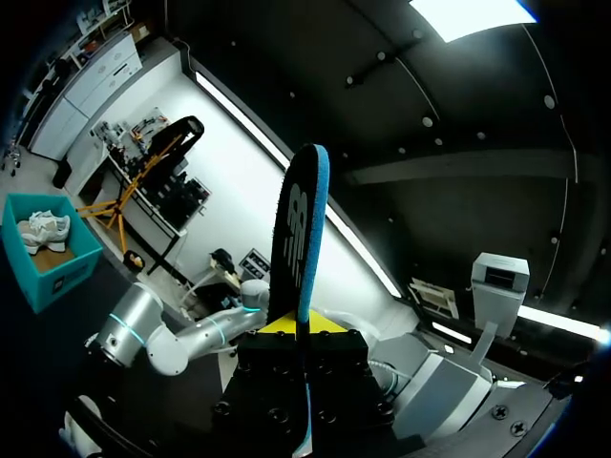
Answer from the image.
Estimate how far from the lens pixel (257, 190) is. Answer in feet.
Depth: 10.0 feet.
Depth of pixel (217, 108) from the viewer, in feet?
8.6 feet.
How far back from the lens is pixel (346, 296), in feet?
Depth: 13.0 feet.
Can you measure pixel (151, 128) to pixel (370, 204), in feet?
It's about 13.3 feet.
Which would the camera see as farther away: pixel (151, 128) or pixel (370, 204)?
Pixel (370, 204), by depth.
